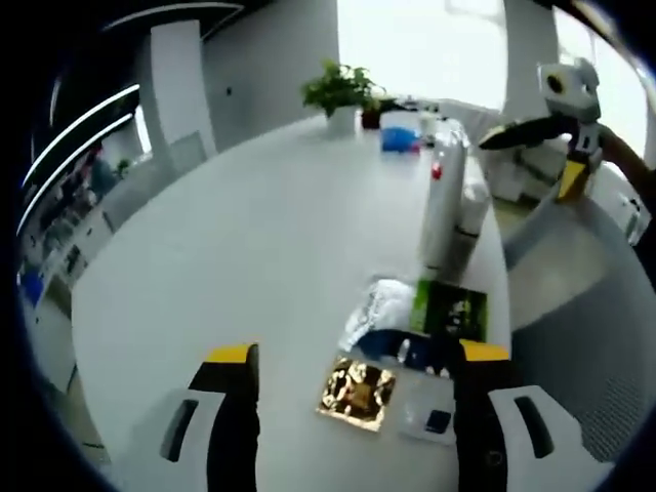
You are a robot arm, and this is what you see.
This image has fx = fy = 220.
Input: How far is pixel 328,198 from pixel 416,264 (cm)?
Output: 23.4 centimeters
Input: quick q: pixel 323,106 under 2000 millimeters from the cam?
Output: yes
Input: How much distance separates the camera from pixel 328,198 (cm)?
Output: 43.3 centimeters
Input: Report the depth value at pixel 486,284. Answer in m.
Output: 0.253 meters
